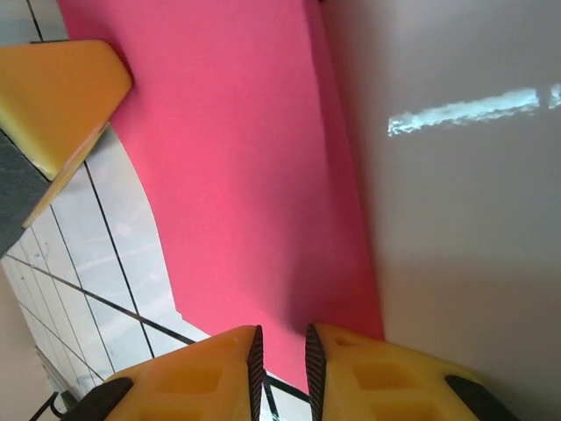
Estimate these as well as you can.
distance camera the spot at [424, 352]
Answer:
Around 2.8 inches
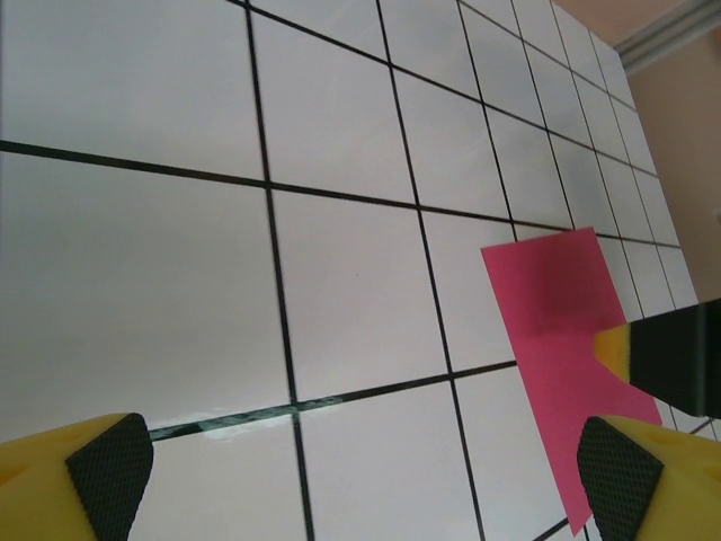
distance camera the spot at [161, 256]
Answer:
Around 6.6 inches
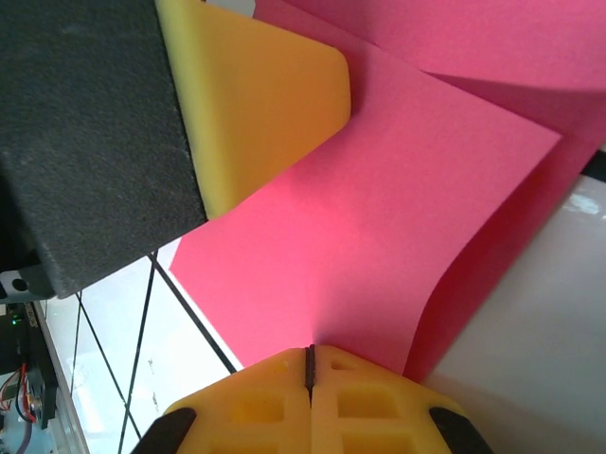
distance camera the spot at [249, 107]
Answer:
Around 2.5 inches
